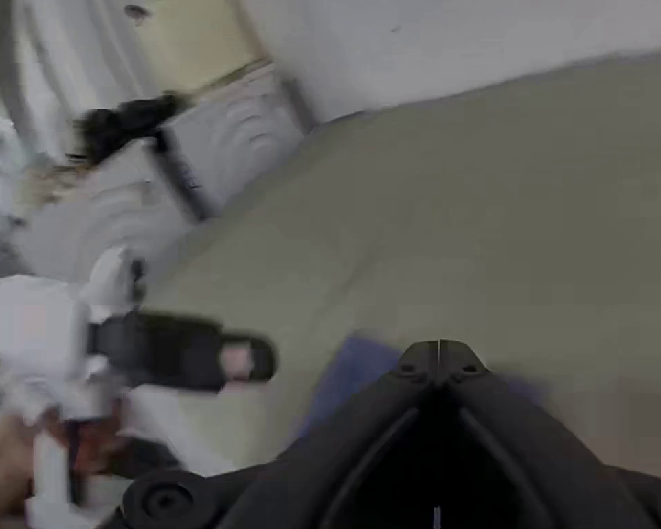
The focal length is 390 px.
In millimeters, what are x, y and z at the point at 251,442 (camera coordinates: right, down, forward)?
(-100, 208, 436)

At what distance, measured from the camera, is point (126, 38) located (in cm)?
182.9

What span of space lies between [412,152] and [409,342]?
0.551 m

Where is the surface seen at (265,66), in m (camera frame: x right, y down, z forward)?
(-0.312, -0.804, 1.510)

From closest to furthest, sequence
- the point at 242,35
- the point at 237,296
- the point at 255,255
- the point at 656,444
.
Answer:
the point at 656,444 < the point at 237,296 < the point at 255,255 < the point at 242,35

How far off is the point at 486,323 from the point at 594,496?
1.121 ft

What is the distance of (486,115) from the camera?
2.668 ft

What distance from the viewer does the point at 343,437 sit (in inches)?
3.01

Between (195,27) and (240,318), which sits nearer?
(240,318)

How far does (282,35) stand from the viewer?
1.533 m

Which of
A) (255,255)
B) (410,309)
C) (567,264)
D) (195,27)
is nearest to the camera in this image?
(567,264)

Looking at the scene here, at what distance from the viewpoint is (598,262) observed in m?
0.330

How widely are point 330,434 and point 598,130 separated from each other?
2.153 ft

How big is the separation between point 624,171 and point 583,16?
0.726m

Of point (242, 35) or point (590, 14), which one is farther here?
point (242, 35)

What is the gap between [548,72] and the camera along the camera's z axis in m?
0.876

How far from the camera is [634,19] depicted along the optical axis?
659 mm

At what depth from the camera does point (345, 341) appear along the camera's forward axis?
466 mm

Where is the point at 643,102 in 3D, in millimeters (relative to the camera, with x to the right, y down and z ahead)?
(550, -273, 491)

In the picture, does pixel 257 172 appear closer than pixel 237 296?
No

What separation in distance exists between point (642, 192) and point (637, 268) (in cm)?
13.2

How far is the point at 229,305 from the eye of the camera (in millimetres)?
708
